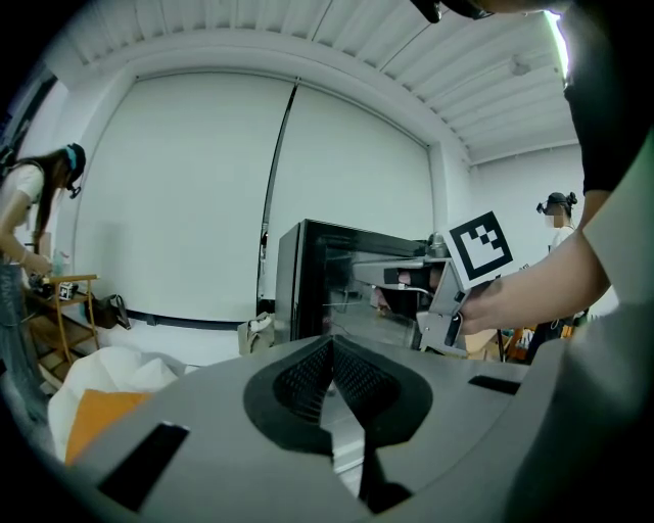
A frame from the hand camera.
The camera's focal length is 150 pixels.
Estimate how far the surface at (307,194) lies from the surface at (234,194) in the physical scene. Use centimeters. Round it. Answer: 50 cm
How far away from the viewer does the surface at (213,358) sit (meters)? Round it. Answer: 0.71 m
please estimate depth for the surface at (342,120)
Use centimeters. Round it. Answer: 115 cm
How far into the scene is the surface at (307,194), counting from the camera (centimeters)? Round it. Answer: 109 cm
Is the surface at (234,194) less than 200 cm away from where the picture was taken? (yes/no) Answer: Yes
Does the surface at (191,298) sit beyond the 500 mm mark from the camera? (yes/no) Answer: Yes
